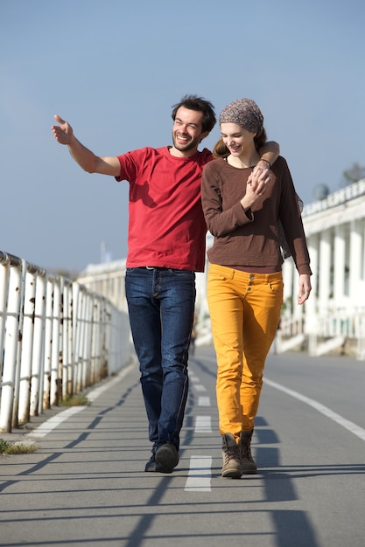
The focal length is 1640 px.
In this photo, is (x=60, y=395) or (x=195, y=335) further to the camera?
(x=195, y=335)

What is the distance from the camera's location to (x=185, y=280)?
31.6 feet

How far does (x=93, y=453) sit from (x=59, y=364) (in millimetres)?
7412

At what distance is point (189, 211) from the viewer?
973 cm

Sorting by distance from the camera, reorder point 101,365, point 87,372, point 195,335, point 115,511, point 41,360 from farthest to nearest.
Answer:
point 195,335
point 101,365
point 87,372
point 41,360
point 115,511

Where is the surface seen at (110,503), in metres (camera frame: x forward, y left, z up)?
(7.68, 0.34, -1.08)

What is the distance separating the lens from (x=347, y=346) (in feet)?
212

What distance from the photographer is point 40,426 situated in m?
13.7

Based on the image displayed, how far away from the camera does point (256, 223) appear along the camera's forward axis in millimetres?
9444

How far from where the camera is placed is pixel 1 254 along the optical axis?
38.9 feet

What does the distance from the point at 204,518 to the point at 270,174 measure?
2.61 metres

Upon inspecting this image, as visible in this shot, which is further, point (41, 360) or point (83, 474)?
point (41, 360)

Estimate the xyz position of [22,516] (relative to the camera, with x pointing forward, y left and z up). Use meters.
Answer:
(7.08, 0.69, -1.05)

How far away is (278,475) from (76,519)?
2.58 metres

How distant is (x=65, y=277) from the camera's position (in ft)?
63.6

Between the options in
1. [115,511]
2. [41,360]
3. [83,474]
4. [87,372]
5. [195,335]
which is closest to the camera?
[115,511]

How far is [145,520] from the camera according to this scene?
7.06m

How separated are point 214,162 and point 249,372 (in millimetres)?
1264

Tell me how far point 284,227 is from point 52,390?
8.46 m

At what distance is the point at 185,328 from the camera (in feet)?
31.6

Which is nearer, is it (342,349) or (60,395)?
(60,395)

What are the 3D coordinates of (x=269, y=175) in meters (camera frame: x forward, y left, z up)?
(9.10, -0.48, 0.55)

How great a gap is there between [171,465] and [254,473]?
530mm
